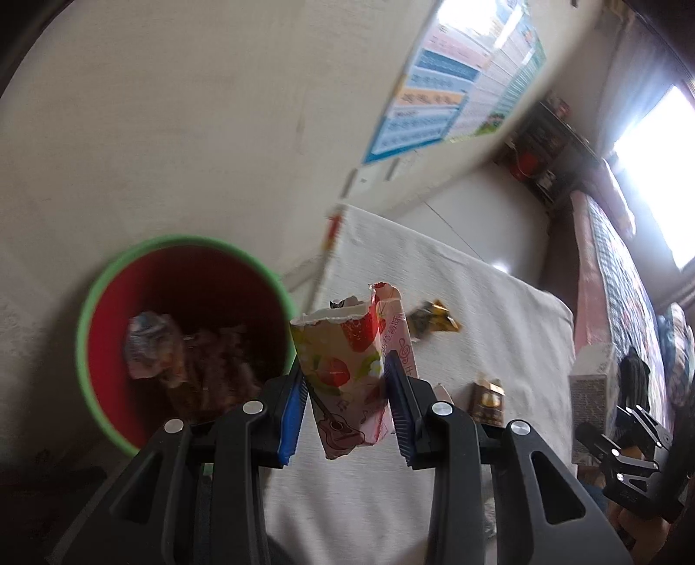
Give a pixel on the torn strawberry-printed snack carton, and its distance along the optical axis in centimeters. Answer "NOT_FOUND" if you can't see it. (347, 370), 9.4 cm
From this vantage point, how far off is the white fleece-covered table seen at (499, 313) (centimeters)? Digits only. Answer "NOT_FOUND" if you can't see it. 37.2
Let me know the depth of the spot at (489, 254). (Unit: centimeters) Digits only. 116.8
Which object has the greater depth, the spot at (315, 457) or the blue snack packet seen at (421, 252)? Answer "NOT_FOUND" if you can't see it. NOT_FOUND
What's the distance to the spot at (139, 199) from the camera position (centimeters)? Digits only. 20.8
